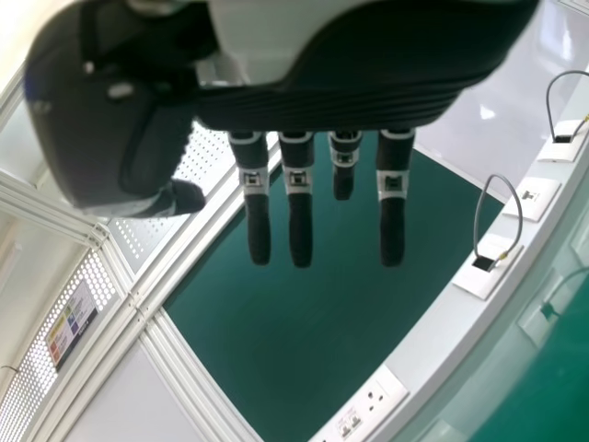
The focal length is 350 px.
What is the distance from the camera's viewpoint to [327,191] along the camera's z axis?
25.86 inches

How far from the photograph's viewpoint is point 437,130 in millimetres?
630

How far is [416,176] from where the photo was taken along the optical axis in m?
0.605

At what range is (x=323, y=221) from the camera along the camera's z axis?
2.091ft

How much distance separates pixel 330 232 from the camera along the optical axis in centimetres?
62.5
